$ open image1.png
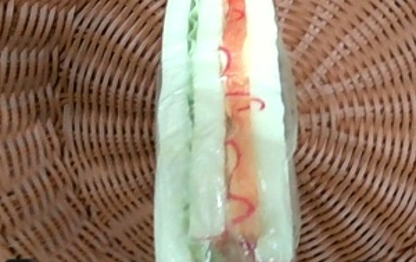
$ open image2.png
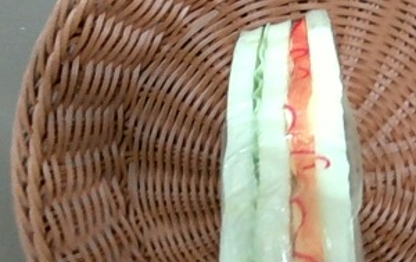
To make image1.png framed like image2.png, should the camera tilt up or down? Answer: up
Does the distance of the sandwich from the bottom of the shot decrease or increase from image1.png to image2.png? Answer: decrease
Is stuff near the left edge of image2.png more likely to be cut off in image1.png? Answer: yes
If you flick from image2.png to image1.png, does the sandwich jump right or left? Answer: left
